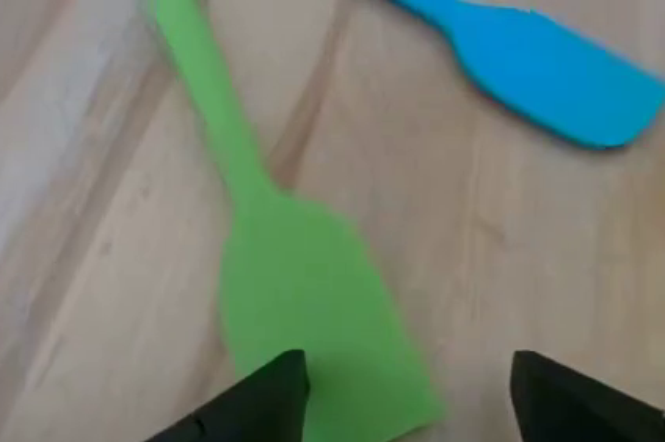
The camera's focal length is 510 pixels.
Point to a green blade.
(300, 298)
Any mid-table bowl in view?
no
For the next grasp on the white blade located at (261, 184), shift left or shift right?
This image doesn't seem to have a white blade in it.
